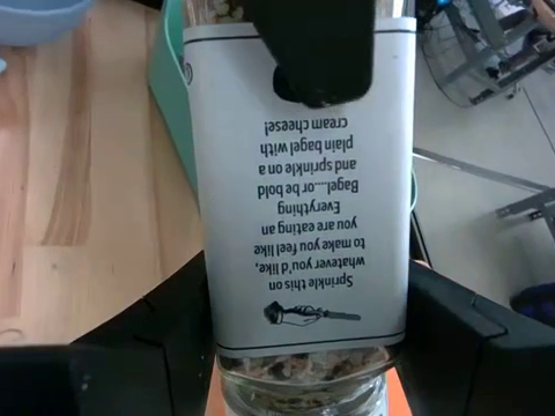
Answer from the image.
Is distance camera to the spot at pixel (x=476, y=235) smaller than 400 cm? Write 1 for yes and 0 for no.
1
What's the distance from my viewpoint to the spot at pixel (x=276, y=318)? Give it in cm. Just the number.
8
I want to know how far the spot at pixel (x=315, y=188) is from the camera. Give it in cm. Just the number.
7
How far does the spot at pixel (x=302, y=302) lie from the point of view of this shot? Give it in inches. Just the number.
3
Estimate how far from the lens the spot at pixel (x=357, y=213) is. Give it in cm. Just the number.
7
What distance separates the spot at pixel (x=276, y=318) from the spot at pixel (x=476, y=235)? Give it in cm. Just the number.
279
